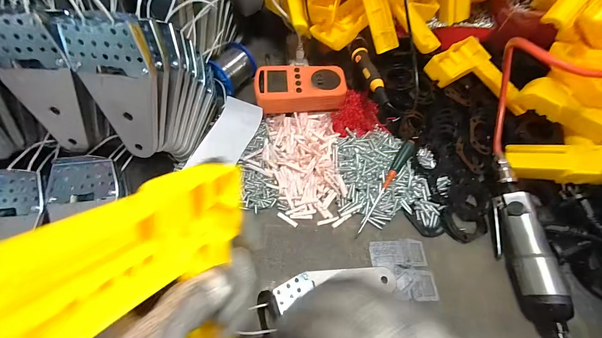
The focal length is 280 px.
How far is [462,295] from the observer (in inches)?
12.70

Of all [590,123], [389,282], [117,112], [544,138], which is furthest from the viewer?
[544,138]

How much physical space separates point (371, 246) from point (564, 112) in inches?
12.59

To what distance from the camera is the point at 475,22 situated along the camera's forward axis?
480 mm

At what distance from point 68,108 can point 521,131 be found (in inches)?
22.69

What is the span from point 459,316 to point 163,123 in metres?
0.40

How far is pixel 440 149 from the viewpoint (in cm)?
39.4

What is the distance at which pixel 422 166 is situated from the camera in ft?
1.28

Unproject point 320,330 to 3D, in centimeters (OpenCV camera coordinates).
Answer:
(1.2, 9.9, 16.7)

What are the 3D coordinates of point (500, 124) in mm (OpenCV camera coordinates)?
(287, -64, 396)

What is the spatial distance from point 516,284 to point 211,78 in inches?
18.54

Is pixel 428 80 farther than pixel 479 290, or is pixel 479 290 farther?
pixel 428 80

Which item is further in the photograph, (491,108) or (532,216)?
(491,108)

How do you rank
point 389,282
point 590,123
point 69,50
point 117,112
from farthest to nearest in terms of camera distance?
point 590,123
point 389,282
point 117,112
point 69,50

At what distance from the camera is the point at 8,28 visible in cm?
22.4

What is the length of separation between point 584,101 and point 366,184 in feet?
1.04

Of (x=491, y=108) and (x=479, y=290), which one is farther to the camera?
(x=491, y=108)

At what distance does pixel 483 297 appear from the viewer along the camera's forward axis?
0.32m

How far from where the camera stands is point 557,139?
1.284 ft

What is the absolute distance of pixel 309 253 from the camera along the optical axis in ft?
1.11

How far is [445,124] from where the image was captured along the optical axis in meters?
0.40

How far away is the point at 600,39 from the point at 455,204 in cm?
33.1

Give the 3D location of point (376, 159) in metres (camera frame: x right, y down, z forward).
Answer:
(0.105, -0.014, 0.381)
